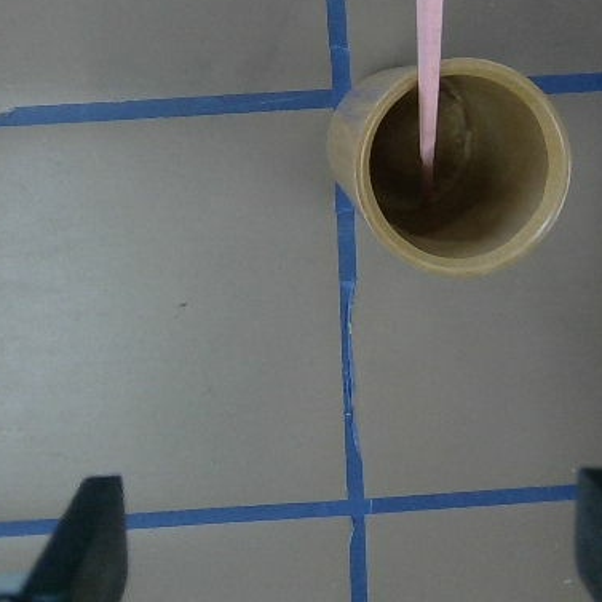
- If I want the fingers aimed exactly at the cylinder seen at [455, 165], how do I shift them without going forward? Measure in centimetres.
- Jog 7.4 cm right and 6.0 cm up.
- distance camera the cylinder seen at [455, 165]
Measure in centimetres.
- Depth: 38.9 cm.
